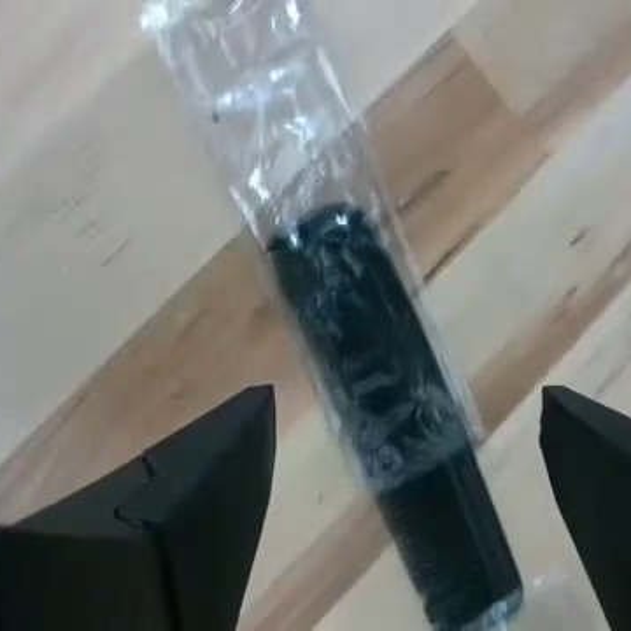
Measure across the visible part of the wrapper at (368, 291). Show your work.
Actual size ≈ 3.3 cm
Edges: (295, 327), (410, 272)
Apparent size = √((410 - 295)² + (327 - 272)²) = 127 px
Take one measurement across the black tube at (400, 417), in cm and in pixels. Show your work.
Actual size ≈ 3.0 cm
Edges: (350, 441), (453, 393)
Apparent size = √((453 - 350)² + (441 - 393)²) = 114 px
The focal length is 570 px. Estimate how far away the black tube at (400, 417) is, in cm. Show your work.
Distance from the camera = focal length × actual size / apparent size = 570 × 3.0 / 114 = 15.0 cm
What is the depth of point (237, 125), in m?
0.132
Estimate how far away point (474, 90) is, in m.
0.147
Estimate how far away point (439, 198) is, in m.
0.147
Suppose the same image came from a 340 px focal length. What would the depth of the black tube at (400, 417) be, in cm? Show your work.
Distance from the camera = focal length × actual size / apparent size = 340 × 3.0 / 114 = 8.9 cm
